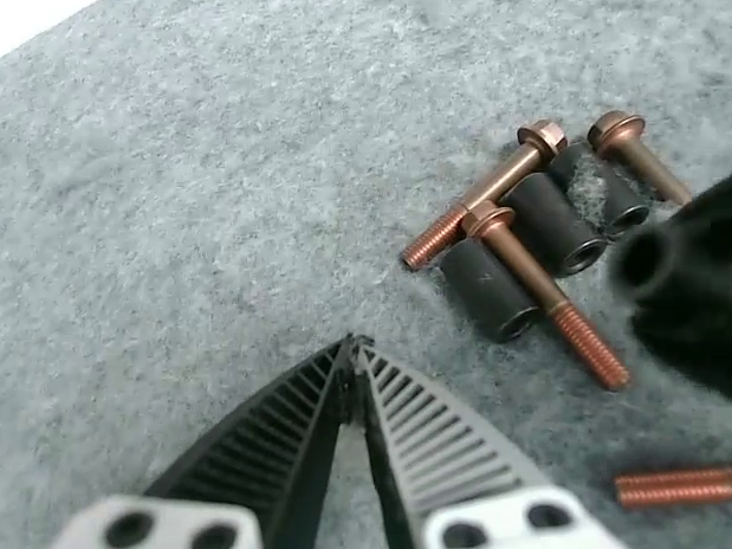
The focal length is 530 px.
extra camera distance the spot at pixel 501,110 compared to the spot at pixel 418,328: 4 cm
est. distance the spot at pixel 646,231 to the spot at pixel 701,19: 17 cm
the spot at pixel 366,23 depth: 28 cm
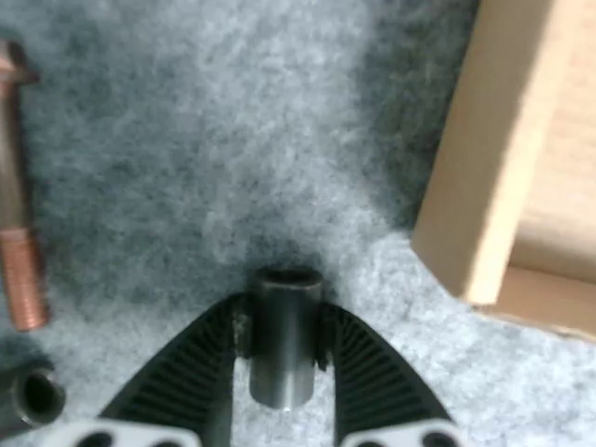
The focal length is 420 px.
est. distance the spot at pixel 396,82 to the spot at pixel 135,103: 7 cm
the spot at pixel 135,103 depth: 11 cm
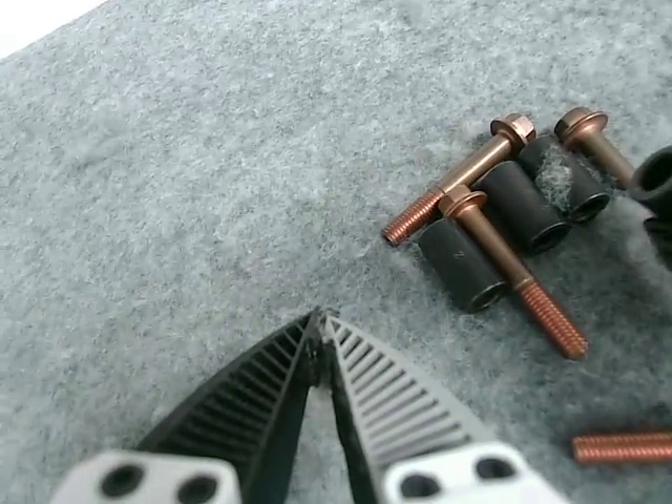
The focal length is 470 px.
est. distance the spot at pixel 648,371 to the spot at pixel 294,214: 15 cm
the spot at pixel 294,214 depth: 22 cm
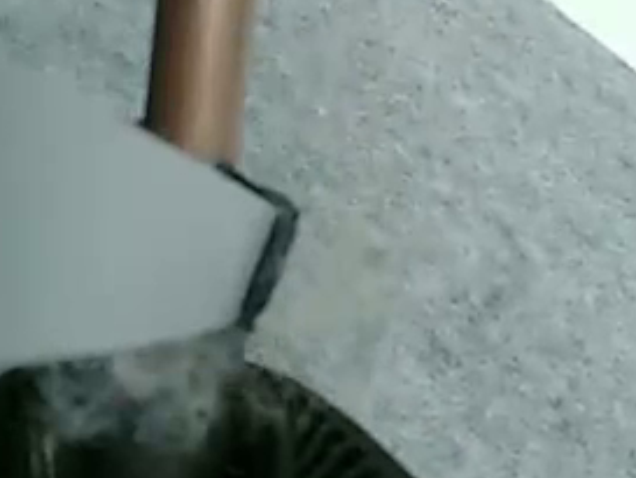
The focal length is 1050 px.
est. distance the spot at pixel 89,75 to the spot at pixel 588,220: 19 cm
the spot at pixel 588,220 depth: 38 cm
